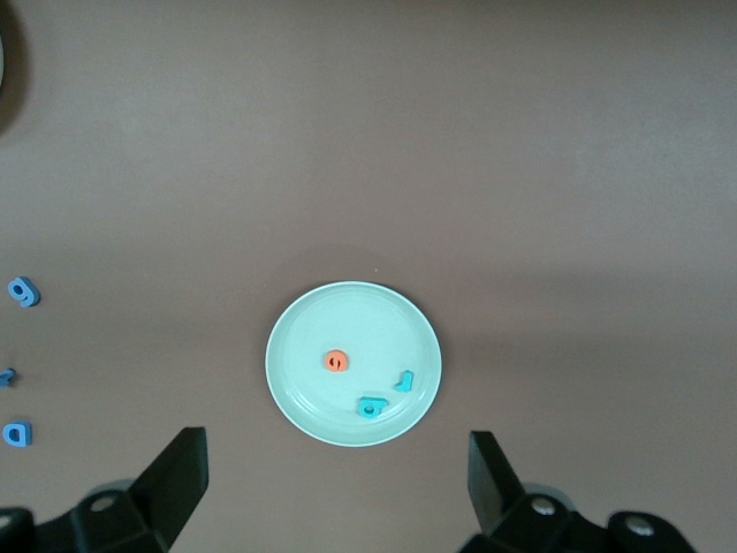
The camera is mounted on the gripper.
Query: The spot at pixel x=317, y=96 is how far from the camera?
Result: 465 mm.
Query: How far from the camera would you say the spot at pixel x=211, y=188 is?
Result: 488 mm.
Query: Estimate depth: the spot at pixel x=150, y=416.
Result: 549 mm.
Query: Compute the depth of the spot at pixel x=147, y=152 in camera coordinates.
Result: 482 mm.
Query: Now find how far the spot at pixel x=147, y=152 is from the spot at pixel x=211, y=188.
Result: 78 mm.
Query: Is the spot at pixel x=498, y=440 less than 900 mm from the camera? Write 1 for yes and 0 for no.
Result: 1
